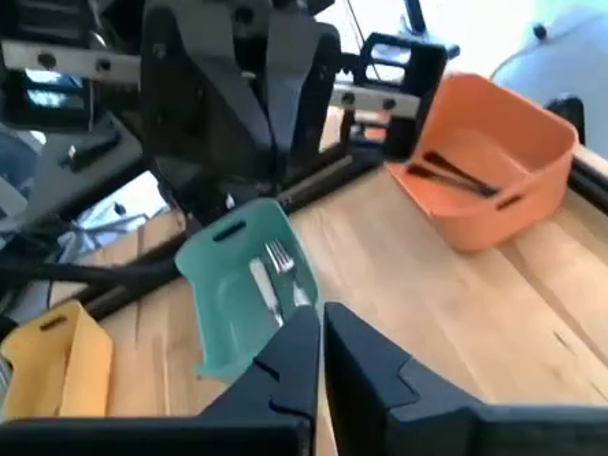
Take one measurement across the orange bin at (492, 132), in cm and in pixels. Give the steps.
Physical size: about 16.1 cm
Edge pixels: (441, 233), (528, 101)
Size in pixels = sqrt((528 - 441)^2 + (233 - 101)^2) = 158 px
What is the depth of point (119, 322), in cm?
64.4
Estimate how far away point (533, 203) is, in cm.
40.6
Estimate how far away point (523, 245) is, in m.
0.43
